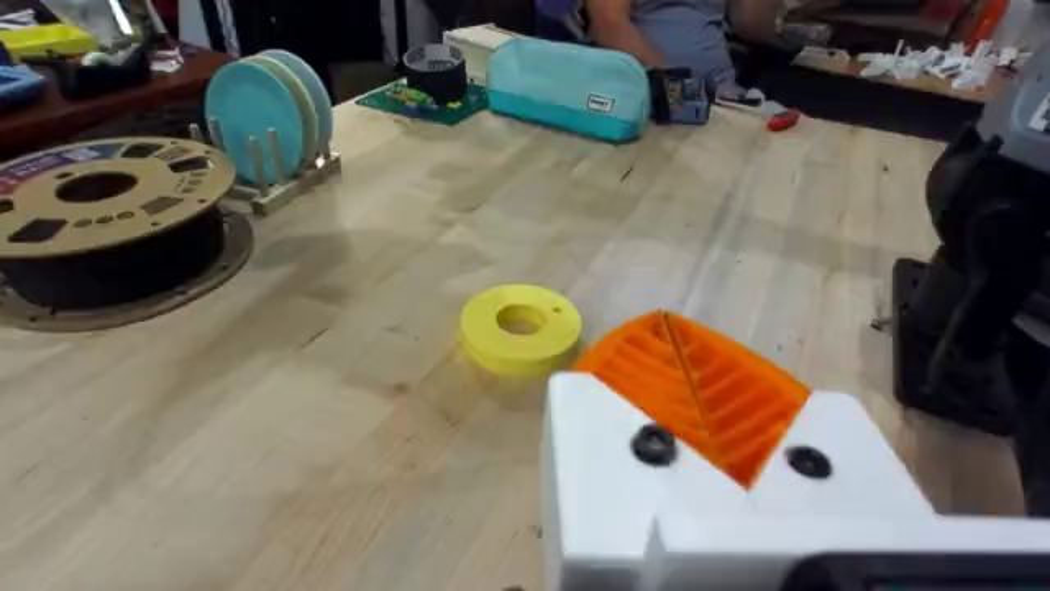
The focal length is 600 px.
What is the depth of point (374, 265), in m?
0.51
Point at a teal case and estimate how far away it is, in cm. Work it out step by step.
Position in the image: (570, 87)
Opposite edges: (488, 71), (649, 103)
Size in the image = √((649 − 488)² + (103 − 71)²) = 164 px
Actual size ≈ 22.5 cm
Distance from the camera = focal length × actual size ÷ size in the image = 600 × 22.5 ÷ 164 = 82.3 cm
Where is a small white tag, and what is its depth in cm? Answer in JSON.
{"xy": [599, 104], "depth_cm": 74.8}
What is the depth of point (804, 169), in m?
0.72
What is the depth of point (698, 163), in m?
0.72
